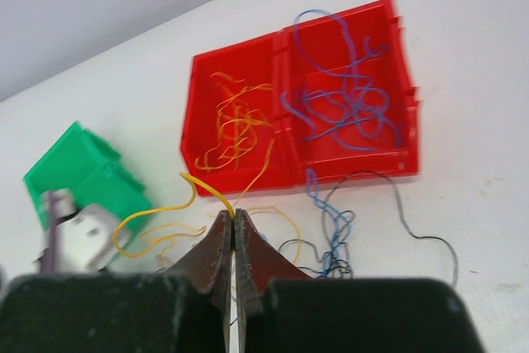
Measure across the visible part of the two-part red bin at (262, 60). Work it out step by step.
True span ≈ 18.1 cm
Opposite edges: (288, 26), (305, 182)
Span in the image = √((305 − 288)² + (182 − 26)²) = 157 px
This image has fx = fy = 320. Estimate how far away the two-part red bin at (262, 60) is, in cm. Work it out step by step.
Depth = focal length × true span ÷ span in the image = 320 × 18.1 ÷ 157 = 36.9 cm
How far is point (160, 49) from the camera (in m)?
0.597
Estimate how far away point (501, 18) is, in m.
0.350
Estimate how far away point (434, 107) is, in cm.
34.2
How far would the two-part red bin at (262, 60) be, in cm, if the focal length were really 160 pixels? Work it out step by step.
Depth = focal length × true span ÷ span in the image = 160 × 18.1 ÷ 157 = 18.4 cm
